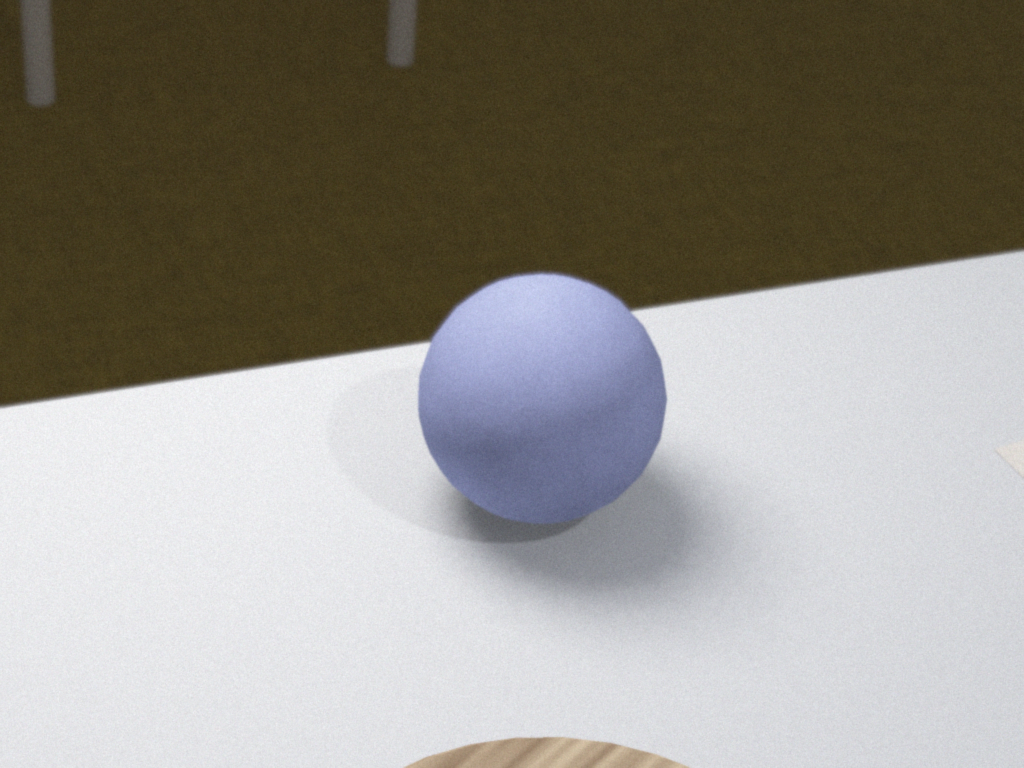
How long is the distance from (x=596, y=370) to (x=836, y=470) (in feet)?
0.29

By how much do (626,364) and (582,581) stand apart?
52mm

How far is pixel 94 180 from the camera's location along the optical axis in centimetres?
218.7

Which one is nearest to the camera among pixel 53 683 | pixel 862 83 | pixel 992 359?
pixel 53 683

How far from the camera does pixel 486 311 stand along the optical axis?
19.74 inches

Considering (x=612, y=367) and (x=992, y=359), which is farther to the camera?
(x=992, y=359)

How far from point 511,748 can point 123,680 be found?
6.93 inches

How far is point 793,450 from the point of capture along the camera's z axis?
1.823ft

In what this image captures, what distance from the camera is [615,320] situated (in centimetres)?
50.2

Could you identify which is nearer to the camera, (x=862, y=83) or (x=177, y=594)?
(x=177, y=594)

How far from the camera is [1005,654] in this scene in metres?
0.51

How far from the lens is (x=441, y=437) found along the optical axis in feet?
1.65

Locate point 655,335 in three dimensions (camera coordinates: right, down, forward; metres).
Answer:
(0.037, -0.013, 0.589)

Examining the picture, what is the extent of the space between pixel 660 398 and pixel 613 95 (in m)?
1.91

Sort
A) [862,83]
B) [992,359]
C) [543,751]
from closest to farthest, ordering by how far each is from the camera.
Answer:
[543,751]
[992,359]
[862,83]

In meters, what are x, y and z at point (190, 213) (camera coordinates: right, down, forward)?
(-0.305, -0.162, 2.155)

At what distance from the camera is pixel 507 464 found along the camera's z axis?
495 millimetres

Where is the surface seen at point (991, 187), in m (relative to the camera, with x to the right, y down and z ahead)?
(0.486, -0.199, 2.303)

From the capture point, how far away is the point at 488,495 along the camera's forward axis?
50.4 cm

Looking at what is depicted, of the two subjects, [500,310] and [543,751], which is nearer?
[543,751]

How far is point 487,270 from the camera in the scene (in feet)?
6.95

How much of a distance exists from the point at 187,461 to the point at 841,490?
15.6 cm
